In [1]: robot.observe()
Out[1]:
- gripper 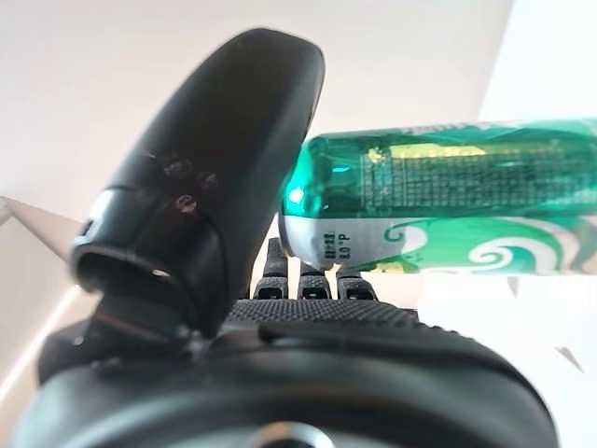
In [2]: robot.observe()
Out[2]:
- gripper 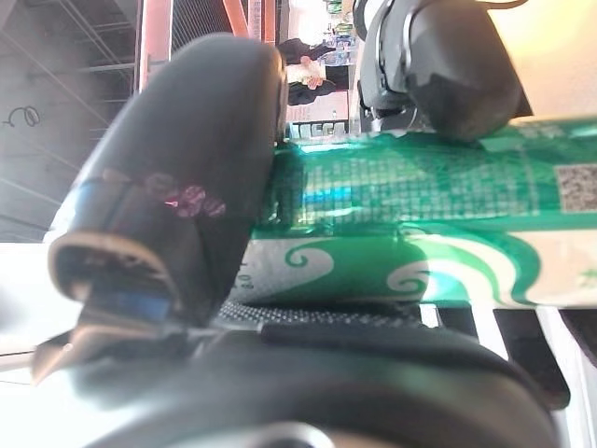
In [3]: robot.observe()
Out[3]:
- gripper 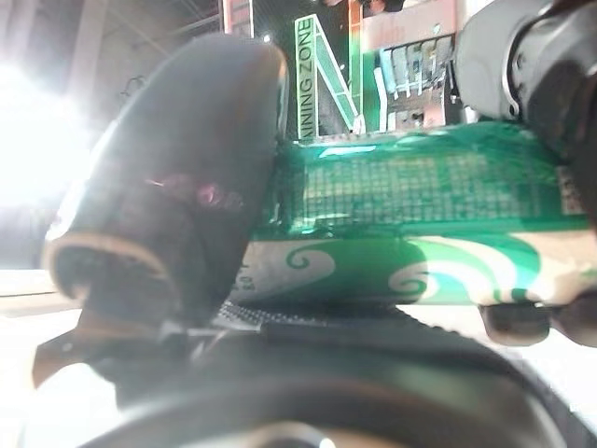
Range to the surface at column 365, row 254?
approx. 7.6 cm
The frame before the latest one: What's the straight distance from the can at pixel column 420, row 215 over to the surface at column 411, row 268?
approx. 1.5 cm
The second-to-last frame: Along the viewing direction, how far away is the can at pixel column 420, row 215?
approx. 7.4 cm
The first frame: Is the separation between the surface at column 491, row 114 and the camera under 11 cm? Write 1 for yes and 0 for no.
0
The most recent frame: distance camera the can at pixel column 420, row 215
approx. 7.5 cm
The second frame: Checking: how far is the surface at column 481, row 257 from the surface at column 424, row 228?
approx. 1.8 cm
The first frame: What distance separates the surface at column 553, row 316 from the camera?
approx. 18.1 cm
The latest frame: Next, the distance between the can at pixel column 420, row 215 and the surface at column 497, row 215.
approx. 2.0 cm
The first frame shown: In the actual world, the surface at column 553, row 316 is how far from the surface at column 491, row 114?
approx. 17.9 cm
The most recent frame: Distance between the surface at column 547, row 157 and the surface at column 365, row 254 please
approx. 5.6 cm
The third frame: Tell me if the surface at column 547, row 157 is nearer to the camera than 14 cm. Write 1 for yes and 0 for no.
1
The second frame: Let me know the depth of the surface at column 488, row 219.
approx. 7.3 cm
